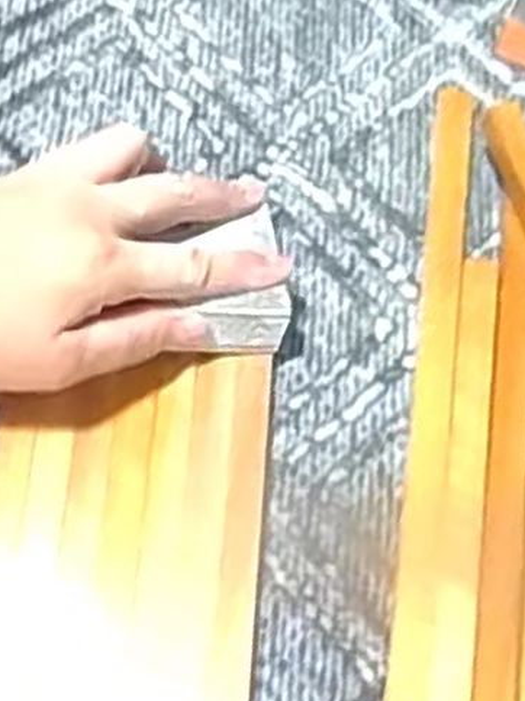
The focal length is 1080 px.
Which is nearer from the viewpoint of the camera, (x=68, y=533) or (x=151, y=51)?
(x=68, y=533)

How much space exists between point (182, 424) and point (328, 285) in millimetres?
98

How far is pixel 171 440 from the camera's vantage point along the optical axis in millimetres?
434

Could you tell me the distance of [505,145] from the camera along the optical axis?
486 millimetres

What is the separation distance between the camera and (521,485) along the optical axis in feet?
1.414

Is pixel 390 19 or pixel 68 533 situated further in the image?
pixel 390 19

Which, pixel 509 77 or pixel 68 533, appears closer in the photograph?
pixel 68 533

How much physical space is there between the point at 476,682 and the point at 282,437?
0.128 metres

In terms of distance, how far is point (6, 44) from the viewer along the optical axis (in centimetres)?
52.7

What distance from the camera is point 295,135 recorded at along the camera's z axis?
0.519 metres

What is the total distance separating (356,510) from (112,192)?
0.517 feet

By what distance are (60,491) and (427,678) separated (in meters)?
0.162

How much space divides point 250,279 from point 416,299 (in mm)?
87

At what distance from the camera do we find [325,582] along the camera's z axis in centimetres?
42.0

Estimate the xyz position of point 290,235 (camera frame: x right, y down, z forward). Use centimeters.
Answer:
(1.3, -5.0, 49.2)

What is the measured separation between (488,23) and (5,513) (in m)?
0.338

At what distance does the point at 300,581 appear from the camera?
0.420 m

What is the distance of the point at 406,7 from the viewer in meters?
0.558

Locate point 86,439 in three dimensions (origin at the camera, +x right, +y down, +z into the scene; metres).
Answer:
(-0.071, 0.036, 0.433)

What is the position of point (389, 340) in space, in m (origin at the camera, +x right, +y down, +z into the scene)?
(0.055, -0.004, 0.471)

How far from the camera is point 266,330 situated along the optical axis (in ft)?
1.435

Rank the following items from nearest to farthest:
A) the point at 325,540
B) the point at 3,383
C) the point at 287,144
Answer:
the point at 3,383, the point at 325,540, the point at 287,144

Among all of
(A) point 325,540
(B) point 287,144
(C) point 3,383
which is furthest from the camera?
(B) point 287,144
